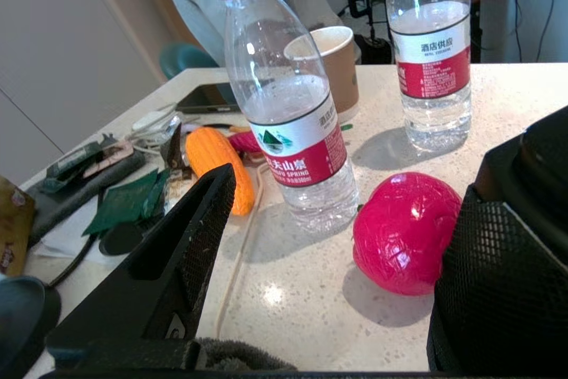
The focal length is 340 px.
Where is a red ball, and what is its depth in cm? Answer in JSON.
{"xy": [405, 230], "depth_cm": 20.2}
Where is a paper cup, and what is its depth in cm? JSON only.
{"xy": [336, 62], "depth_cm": 37.0}
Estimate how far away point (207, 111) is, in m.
0.540
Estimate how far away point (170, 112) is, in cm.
48.1
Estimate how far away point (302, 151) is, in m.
0.238
